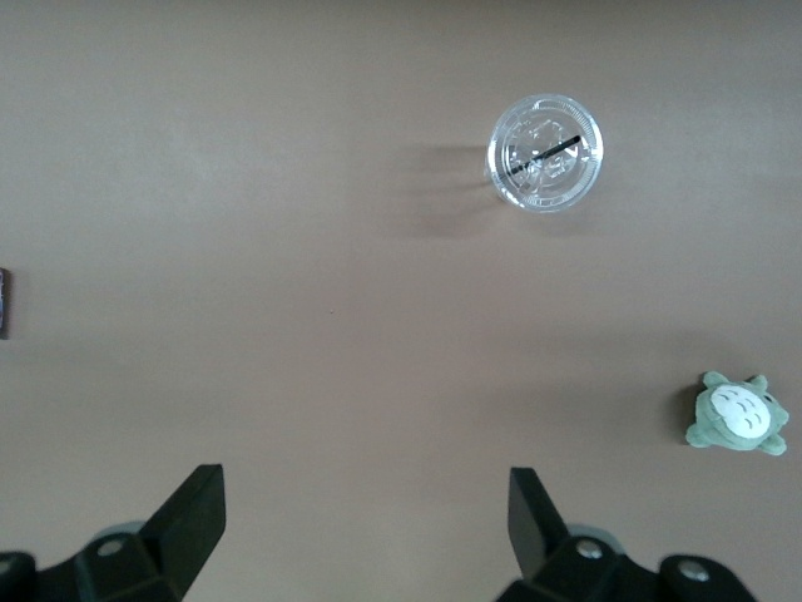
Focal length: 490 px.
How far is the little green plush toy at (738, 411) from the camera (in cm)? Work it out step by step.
Real size ≈ 7.6 cm
Opposite edges: (735, 449), (742, 382)
Size in the image = √((742 - 735)² + (449 - 382)²) = 67 px
Distance from the camera = focal length × real size / size in the image = 490 × 7.6 / 67 = 55.6 cm
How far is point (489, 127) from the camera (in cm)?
54.4
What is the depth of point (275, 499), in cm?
61.7
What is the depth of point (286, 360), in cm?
58.8
